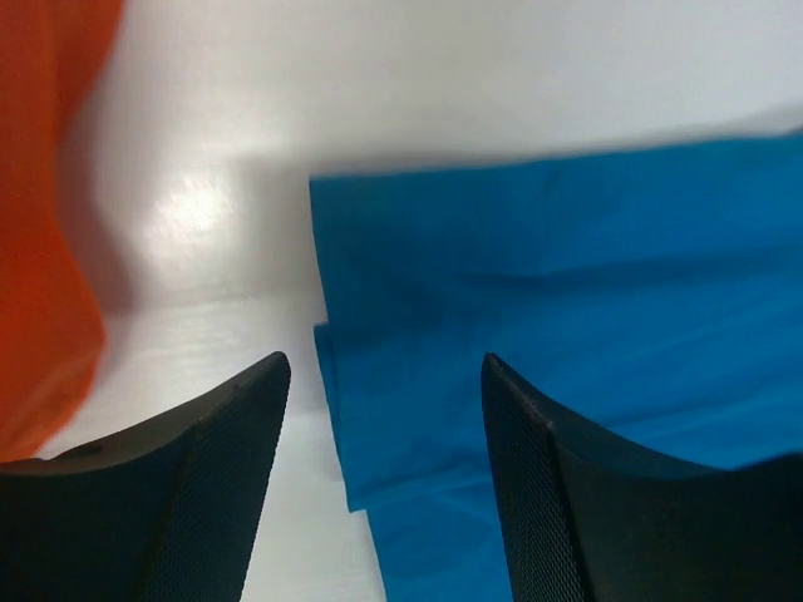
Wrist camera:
[INFO] sideways alignment to the orange cloth at 54,40 (millimetres): 90 left
[INFO] measured depth of the blue cloth at 631,279 (millimetres): 186
[INFO] the blue cloth at 631,279 horizontal offset from tool tip (millimetres): 93 right
